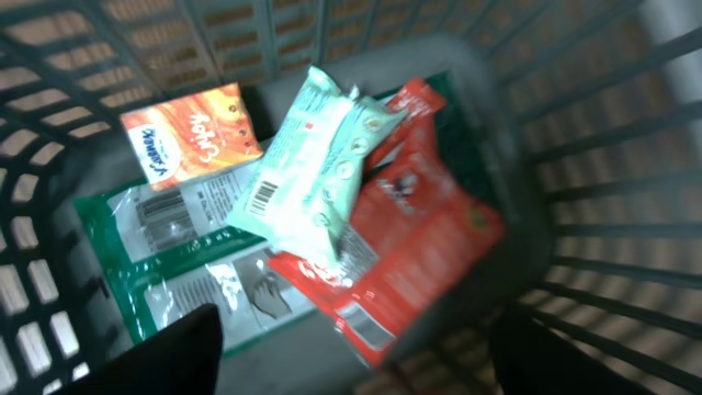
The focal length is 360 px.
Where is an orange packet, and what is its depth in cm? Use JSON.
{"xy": [189, 132], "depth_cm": 22.3}
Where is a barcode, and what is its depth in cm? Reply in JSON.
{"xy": [369, 329], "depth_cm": 25.0}
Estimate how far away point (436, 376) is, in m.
0.239
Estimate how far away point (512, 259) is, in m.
0.299
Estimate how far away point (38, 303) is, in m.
0.206
